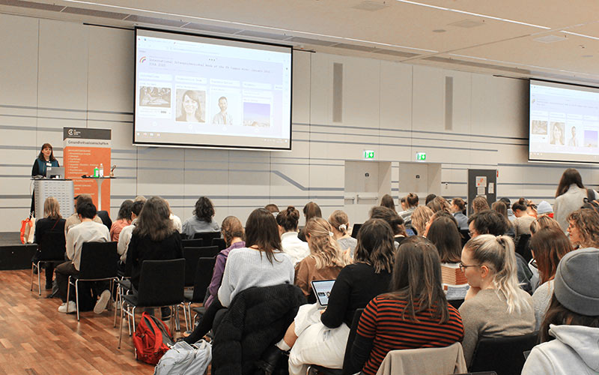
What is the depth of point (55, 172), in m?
9.359
